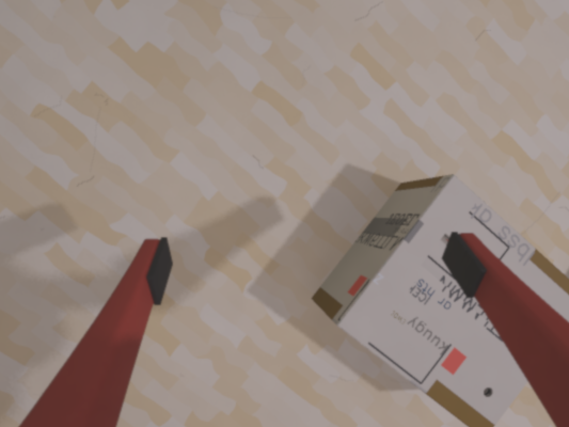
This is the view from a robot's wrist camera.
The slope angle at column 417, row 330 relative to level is 0°.
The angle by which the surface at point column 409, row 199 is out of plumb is 0°.
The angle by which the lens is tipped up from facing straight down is 9°.
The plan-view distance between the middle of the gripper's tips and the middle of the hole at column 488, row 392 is 11 cm.
